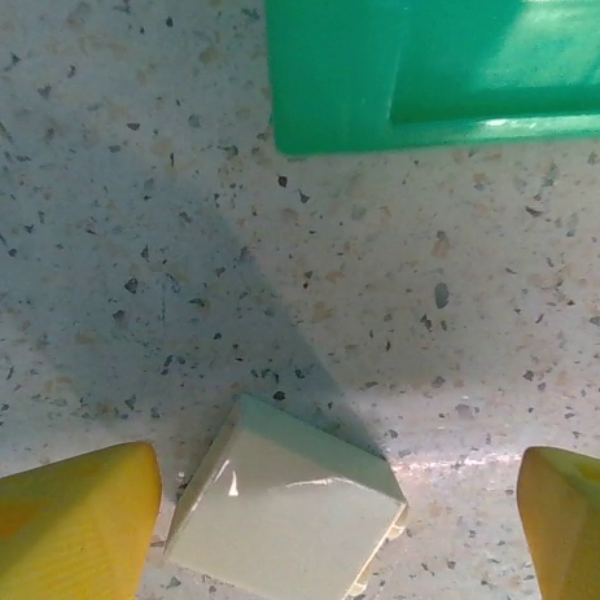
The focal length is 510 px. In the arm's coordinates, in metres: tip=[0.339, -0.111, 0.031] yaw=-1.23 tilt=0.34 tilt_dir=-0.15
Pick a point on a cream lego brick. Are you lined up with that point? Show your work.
Cream lego brick: pixel (285, 515)
Going straight down, the gripper lands at: (333, 459)
Error right in the picture ≈ -0.010 m
Error up in the picture ≈ -0.011 m
Picture right, in the arm's axes = (cos(yaw), sin(yaw)) = (cos(-1.23), sin(-1.23)) = (0.334, -0.942)
Picture up, in the arm's axes = (-sin(yaw), cos(yaw)) = (0.942, 0.334)
Move = error right * picture right + error up * picture up = -0.010 * (0.334, -0.942) + (-0.011) * (0.942, 0.334) = (-0.014, 0.006) m
Target = tip + move = (0.339, -0.111) + (-0.014, 0.006) = (0.325, -0.105) m
Distance to move = sqrt((-0.014)^2 + 0.006^2) = 0.015 m
Lined up (within 0.02 m)? 0.015 < 0.02, so yes
